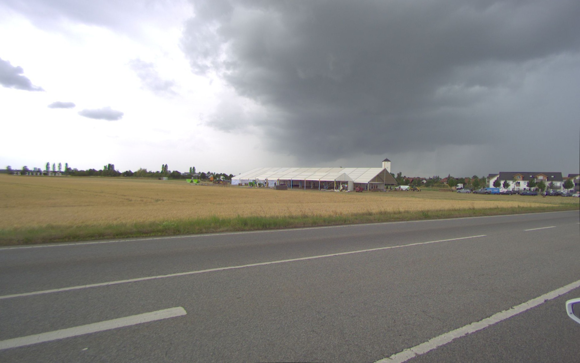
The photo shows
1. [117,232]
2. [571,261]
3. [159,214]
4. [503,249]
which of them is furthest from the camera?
[159,214]

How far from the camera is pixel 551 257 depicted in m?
6.55

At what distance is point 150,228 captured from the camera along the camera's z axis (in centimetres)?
895

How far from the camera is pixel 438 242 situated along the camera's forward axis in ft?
26.2

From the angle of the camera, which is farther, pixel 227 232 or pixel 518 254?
pixel 227 232

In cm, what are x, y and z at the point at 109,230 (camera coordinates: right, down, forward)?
(-519, 126, 845)

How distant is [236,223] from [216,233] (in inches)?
57.7

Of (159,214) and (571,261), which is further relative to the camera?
(159,214)

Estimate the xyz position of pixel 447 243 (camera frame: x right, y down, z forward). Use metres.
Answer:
(4.11, 1.52, 7.88)

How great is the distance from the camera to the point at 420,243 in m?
7.81

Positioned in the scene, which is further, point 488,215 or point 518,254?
point 488,215

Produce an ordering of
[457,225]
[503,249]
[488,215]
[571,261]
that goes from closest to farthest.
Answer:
[571,261] → [503,249] → [457,225] → [488,215]

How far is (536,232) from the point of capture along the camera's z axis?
402 inches

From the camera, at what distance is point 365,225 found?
11.2m

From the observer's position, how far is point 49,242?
23.8 ft

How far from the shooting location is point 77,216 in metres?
11.8

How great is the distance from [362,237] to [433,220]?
21.4 feet

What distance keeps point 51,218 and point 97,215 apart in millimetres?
1483

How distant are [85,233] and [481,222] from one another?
577 inches

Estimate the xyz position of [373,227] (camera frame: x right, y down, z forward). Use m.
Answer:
(2.93, 1.52, 10.70)

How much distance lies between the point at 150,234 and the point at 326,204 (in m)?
13.4

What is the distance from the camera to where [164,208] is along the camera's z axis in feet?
51.6

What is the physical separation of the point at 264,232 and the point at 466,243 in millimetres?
5664
